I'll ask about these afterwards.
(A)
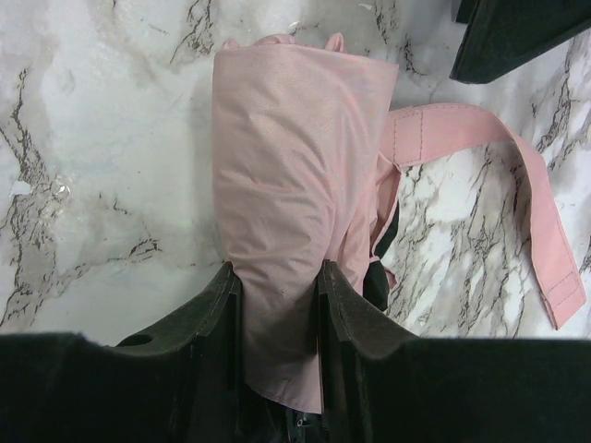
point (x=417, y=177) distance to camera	18.7 cm.
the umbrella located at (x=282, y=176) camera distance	11.6 cm.
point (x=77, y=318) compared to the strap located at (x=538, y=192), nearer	Point (x=77, y=318).
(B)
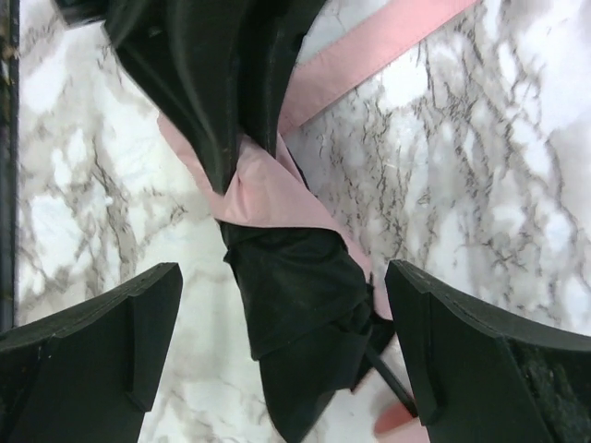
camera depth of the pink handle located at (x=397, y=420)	21.1 cm.
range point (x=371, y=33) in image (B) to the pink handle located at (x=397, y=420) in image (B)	22.7 cm.
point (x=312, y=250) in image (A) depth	12.3 cm.
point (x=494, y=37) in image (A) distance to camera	13.0 cm.
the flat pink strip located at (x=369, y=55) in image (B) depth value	21.0 cm.
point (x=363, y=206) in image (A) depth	14.2 cm.
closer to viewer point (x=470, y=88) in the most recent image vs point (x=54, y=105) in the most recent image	Point (x=470, y=88) in the most recent image.
